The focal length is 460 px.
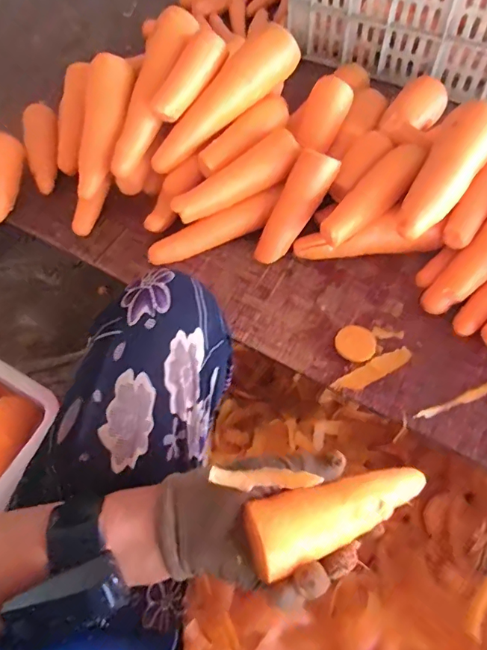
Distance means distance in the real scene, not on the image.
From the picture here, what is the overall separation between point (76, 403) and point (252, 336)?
0.660 feet

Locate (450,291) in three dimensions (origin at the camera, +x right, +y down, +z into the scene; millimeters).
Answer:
(215, -35, 482)

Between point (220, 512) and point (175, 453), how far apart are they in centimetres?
8.8

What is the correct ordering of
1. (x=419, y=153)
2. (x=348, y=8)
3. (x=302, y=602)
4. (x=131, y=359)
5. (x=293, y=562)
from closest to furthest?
(x=293, y=562) → (x=131, y=359) → (x=302, y=602) → (x=419, y=153) → (x=348, y=8)

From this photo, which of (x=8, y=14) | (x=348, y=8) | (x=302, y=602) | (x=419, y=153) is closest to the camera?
(x=302, y=602)

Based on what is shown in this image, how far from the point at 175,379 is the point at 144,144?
1.003ft

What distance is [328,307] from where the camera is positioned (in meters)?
0.518

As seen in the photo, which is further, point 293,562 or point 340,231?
point 340,231

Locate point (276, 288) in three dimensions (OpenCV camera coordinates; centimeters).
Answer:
(3.8, -4.2, 53.3)

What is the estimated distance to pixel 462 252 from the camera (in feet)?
1.601

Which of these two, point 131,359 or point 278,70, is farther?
point 278,70

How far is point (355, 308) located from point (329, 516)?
26.4cm

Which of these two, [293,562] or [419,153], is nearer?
[293,562]

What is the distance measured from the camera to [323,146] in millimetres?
557

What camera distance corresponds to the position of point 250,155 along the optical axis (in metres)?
0.523

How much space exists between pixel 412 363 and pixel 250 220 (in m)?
0.245

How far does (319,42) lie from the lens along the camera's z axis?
0.724 m

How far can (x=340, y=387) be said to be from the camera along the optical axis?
47.3 centimetres

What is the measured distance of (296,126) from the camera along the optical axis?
558 mm

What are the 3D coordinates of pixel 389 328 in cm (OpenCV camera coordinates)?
(15.8, 0.4, 50.3)

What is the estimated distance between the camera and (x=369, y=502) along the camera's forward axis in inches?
12.50

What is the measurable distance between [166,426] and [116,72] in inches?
16.15

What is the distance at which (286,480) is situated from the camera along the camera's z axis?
0.316m
